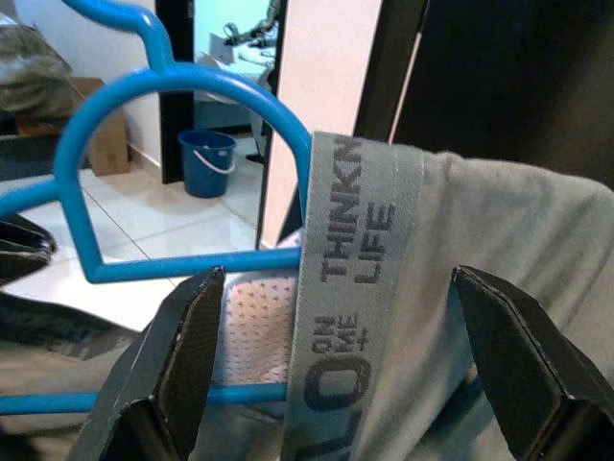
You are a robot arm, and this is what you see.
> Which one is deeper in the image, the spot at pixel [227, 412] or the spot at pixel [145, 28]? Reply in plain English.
Of the pair the spot at pixel [145, 28] and the spot at pixel [227, 412], the one farther out is the spot at pixel [227, 412].
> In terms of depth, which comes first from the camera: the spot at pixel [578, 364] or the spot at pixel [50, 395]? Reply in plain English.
Of the spot at pixel [578, 364] and the spot at pixel [50, 395], the one in front from the camera's view is the spot at pixel [578, 364].
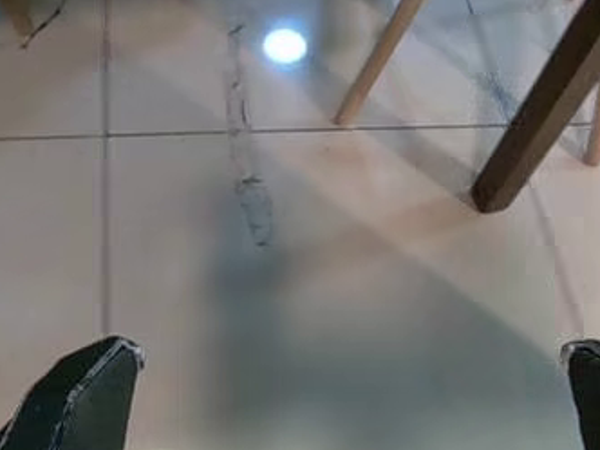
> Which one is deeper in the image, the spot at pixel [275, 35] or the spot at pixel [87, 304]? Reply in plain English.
Of the pair the spot at pixel [87, 304] and the spot at pixel [275, 35], the one farther out is the spot at pixel [275, 35].
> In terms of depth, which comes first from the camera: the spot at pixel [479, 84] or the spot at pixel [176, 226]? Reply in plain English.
Of the spot at pixel [479, 84] and the spot at pixel [176, 226], the one in front from the camera's view is the spot at pixel [176, 226].
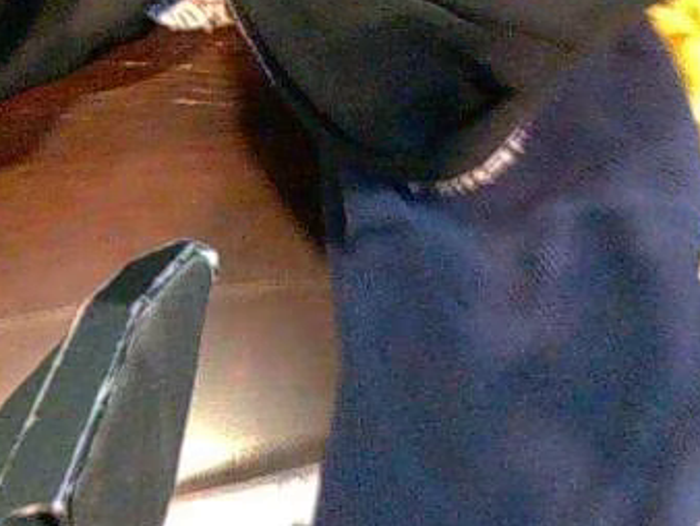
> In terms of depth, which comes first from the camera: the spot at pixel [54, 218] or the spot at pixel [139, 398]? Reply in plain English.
Of the spot at pixel [54, 218] and the spot at pixel [139, 398], the one in front from the camera's view is the spot at pixel [139, 398].
